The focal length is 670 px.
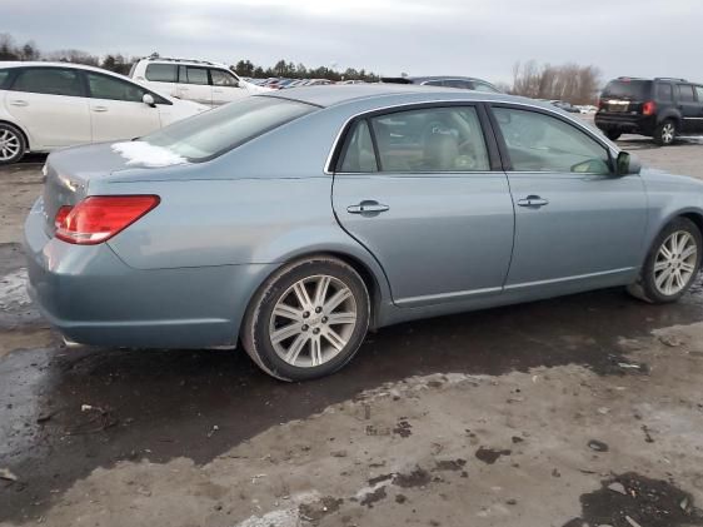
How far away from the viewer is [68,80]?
33.3 feet

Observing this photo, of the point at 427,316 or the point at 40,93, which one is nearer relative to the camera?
the point at 427,316

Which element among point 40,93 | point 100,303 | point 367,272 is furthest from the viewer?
point 40,93

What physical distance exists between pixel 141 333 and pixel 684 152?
621 inches

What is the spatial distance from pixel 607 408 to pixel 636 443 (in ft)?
1.08

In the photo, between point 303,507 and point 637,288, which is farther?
point 637,288

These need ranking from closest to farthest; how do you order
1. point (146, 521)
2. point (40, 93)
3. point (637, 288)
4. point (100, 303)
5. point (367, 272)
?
point (146, 521), point (100, 303), point (367, 272), point (637, 288), point (40, 93)

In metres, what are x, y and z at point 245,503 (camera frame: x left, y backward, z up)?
(0.41, -2.59, -0.92)

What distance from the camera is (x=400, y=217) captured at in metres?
3.57

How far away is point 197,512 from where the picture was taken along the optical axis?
2.54m

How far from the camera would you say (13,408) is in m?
3.23

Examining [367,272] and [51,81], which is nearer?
[367,272]

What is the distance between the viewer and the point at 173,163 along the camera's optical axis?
3349 mm

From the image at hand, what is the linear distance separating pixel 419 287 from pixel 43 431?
2.00m

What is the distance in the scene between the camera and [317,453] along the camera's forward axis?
293 cm

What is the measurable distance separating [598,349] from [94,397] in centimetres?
293

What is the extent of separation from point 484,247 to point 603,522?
172 centimetres

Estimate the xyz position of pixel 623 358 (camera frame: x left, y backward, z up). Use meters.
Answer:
(-1.65, -4.01, -0.58)

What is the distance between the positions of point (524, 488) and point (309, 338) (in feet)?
4.42

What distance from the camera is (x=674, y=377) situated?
12.4 ft

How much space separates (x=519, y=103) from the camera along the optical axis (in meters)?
4.18

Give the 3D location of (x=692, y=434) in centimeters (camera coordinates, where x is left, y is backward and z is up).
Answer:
(-164, -317, -82)

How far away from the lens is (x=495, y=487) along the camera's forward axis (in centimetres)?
272
